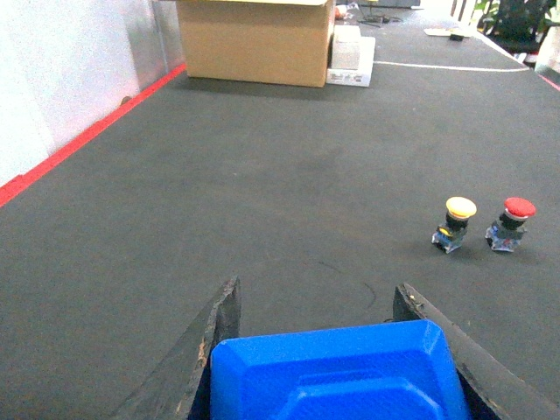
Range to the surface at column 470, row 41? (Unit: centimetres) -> Its depth is about 171.7 centimetres.
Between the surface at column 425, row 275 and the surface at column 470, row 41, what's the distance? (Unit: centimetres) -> Straight line: 169.8 centimetres.
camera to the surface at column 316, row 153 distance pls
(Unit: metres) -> That's 0.771 metres.
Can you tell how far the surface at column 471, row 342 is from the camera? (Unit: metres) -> About 0.071 metres.
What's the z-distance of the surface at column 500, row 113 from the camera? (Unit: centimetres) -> The depth is 98.5 centimetres.
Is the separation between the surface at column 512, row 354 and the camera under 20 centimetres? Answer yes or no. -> no
